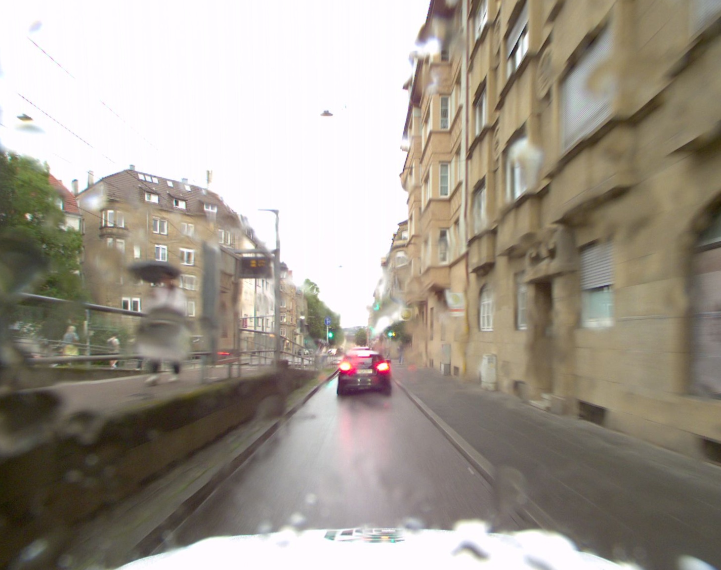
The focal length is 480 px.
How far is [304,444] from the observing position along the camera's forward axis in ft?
24.0

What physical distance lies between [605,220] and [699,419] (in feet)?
12.6

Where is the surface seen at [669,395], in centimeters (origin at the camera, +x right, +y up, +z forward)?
(422, -150, 643)

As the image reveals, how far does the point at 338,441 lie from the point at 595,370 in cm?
482

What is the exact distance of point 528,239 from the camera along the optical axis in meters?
11.7

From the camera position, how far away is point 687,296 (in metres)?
6.45

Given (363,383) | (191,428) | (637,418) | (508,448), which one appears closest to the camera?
(191,428)

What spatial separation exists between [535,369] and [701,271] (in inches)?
210

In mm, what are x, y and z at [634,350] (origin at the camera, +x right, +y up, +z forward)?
(4246, -1015, 7377)

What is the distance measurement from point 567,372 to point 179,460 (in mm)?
7470

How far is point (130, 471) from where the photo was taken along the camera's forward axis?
4.23 metres

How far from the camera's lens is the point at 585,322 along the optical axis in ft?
30.8

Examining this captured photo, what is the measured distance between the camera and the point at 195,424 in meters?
5.98

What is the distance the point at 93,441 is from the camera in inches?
137

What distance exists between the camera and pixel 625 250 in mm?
7841

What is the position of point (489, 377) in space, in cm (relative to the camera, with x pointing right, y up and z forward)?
(410, -291, 1493)

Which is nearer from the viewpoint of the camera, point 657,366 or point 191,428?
point 191,428

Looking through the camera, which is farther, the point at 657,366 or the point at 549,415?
the point at 549,415

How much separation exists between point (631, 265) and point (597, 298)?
1827 mm

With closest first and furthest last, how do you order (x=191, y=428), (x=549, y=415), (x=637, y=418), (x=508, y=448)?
(x=191, y=428) < (x=508, y=448) < (x=637, y=418) < (x=549, y=415)

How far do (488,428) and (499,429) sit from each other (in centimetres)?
19

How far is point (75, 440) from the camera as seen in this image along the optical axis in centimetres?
324

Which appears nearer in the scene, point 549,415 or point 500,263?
point 549,415
